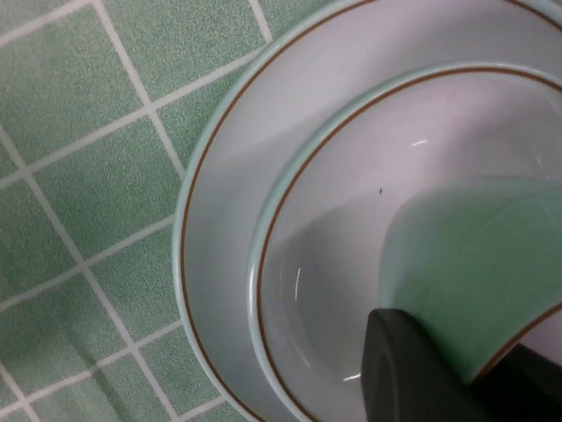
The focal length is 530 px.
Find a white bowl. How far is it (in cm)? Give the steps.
Position in the image: (470, 119)
Edges: (261, 363), (528, 69)
Apparent span = √((528 - 261)² + (363 - 69)²) = 397 px
True span ≈ 14.1 cm
Depth = focal length × true span / apparent span = 530 × 14.1 / 397 = 18.8 cm
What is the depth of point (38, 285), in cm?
19.3
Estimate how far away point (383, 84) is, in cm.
18.1
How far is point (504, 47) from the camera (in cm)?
18.3
